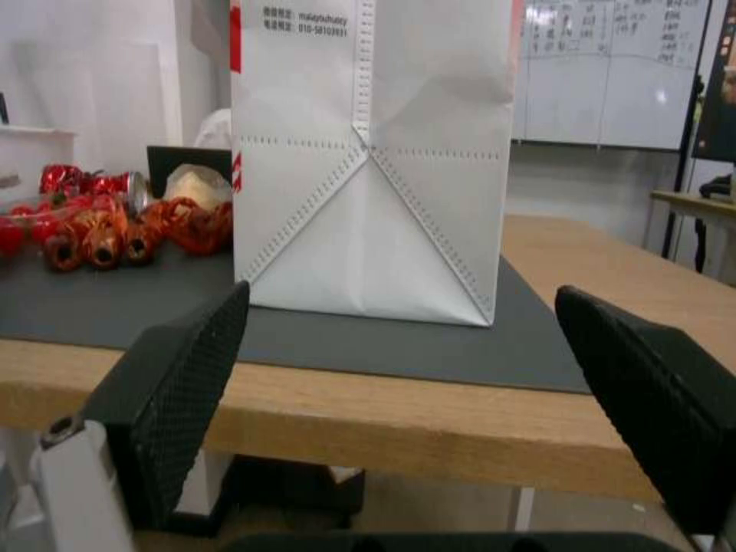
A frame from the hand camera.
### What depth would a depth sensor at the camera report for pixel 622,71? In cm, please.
230.8

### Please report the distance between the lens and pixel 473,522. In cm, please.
114.8

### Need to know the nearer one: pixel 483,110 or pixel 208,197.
pixel 483,110

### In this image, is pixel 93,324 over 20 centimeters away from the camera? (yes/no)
Yes.

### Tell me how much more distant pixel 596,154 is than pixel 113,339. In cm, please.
251.5

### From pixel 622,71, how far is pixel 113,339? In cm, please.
291.3

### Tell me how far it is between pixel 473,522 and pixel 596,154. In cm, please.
246.3

